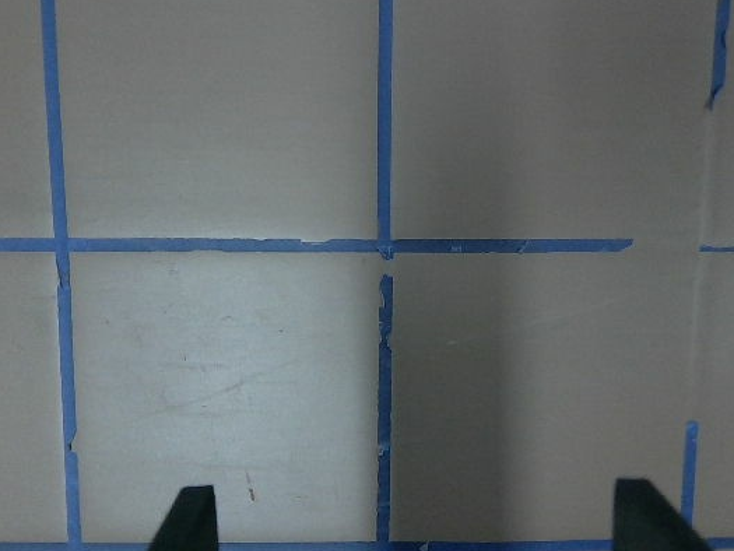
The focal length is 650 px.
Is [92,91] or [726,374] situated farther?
[726,374]

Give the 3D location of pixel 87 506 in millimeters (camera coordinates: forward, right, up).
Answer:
(511, -220, -182)

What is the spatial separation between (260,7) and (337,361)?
267 mm

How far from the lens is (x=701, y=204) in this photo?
0.488 m

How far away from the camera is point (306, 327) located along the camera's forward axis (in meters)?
0.494

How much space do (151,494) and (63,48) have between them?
343mm

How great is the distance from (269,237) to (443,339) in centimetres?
15.4

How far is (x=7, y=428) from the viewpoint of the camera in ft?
1.641

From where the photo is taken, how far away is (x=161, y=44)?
18.15 inches

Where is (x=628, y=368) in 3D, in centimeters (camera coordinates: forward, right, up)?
(50.5, 20.3, -7.2)

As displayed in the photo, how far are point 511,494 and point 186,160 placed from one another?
36.0cm

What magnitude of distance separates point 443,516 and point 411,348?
139 mm

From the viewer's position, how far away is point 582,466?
51.5cm

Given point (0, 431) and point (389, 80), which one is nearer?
point (389, 80)

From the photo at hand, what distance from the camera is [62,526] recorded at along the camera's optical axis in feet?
1.683

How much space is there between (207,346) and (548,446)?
0.909ft

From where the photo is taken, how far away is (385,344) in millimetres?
497

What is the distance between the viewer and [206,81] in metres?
0.466

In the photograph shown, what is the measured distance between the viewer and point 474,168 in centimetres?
48.0

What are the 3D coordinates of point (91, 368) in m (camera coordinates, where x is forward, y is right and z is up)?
(0.495, -0.211, -0.071)
